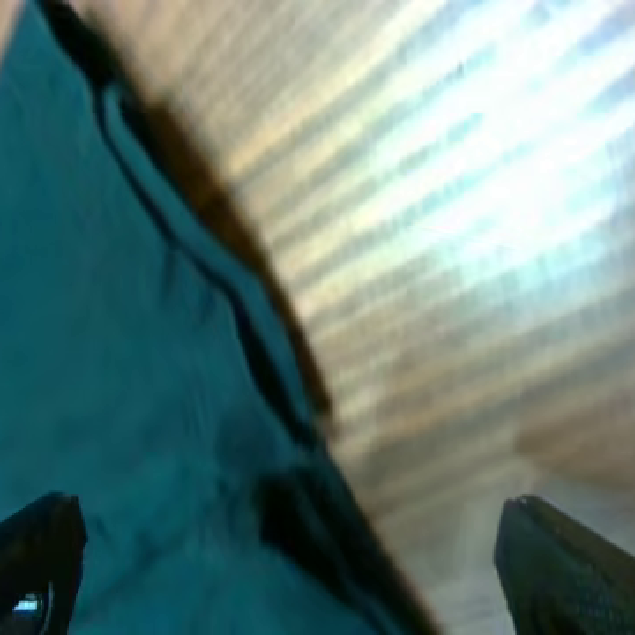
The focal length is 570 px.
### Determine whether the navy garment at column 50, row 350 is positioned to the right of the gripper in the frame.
No

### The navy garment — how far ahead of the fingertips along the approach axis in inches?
3.1 in

